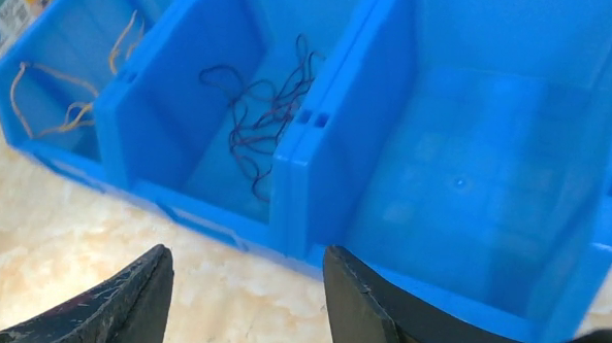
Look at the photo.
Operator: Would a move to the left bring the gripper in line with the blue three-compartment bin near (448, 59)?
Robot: no
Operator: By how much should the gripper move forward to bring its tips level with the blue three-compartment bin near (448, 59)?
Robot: approximately 9.7 inches
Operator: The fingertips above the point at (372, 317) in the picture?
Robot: yes
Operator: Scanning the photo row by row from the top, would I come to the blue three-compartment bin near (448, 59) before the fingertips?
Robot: yes
